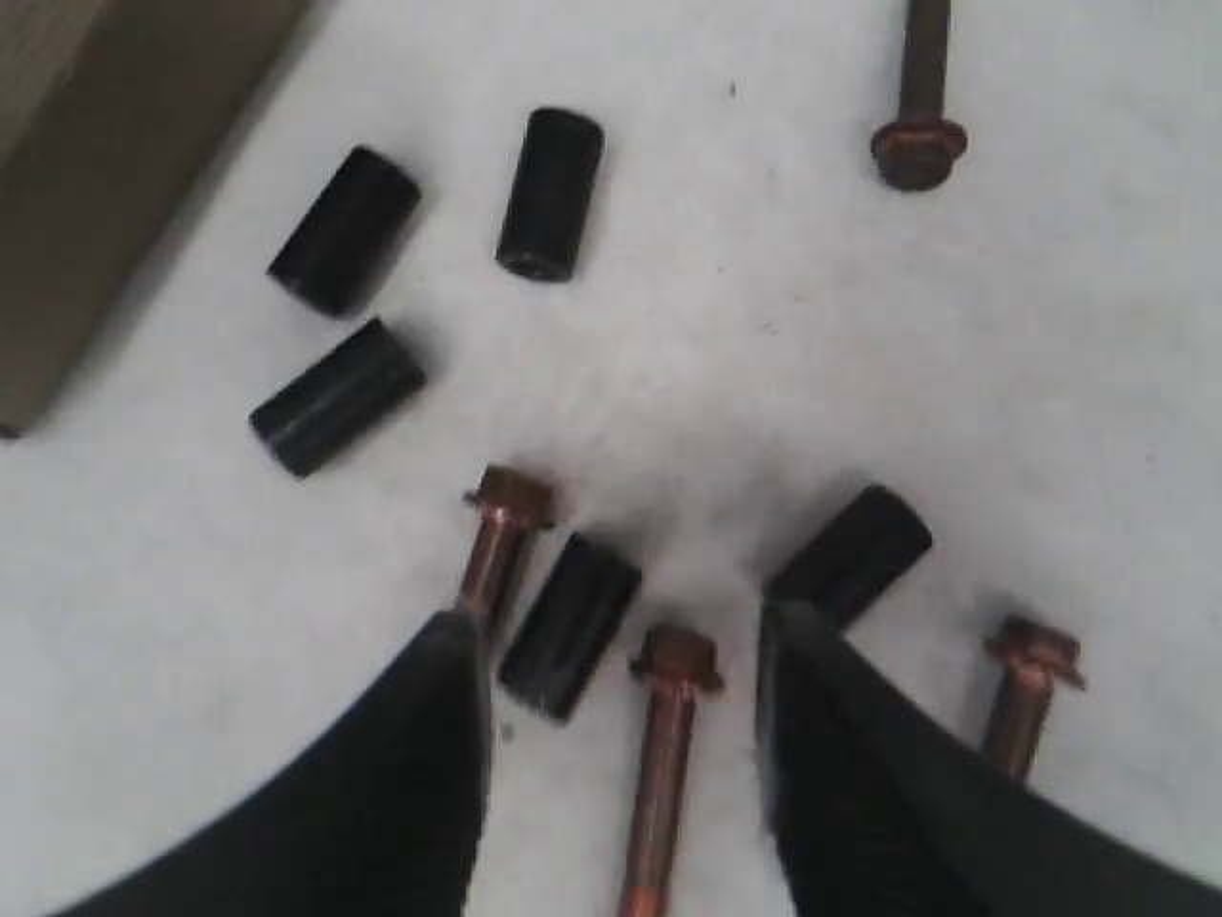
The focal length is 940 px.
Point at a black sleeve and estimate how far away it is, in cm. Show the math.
Position in the image: (569, 625)
Edge pixels: (527, 705), (612, 549)
Apparent size = √((612 − 527)² + (705 − 549)²) = 178 px
Real size ≈ 3.5 cm
Distance from the camera = focal length × real size / apparent size = 940 × 3.5 / 178 = 18.5 cm
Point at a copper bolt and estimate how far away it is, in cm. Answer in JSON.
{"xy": [667, 763], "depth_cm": 19.0}
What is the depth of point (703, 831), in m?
0.197
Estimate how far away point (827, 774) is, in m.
0.090
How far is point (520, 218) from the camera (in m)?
0.197
